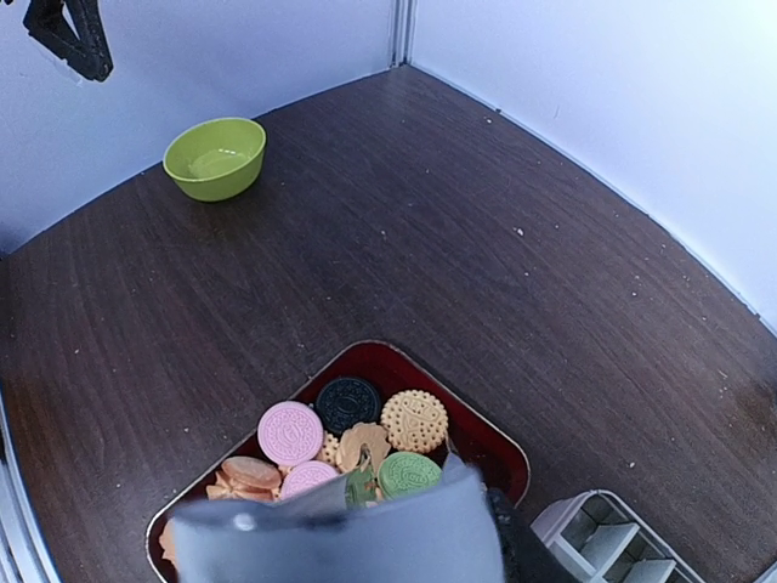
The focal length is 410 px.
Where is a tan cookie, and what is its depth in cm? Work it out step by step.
Pixel: (414, 418)
Endpoints: (381, 422), (447, 422)
Span in the image = 447 - 381 = 66 px
Actual span ≈ 4.6 cm
Distance from the camera = focal length * actual span / span in the image = 410 * 4.6 / 66 = 28.6 cm
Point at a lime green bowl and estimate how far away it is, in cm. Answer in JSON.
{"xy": [214, 160], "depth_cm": 42.8}
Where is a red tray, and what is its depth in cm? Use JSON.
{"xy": [373, 361], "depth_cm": 31.0}
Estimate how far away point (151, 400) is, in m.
0.282
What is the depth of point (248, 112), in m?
0.555
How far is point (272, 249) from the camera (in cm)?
37.7
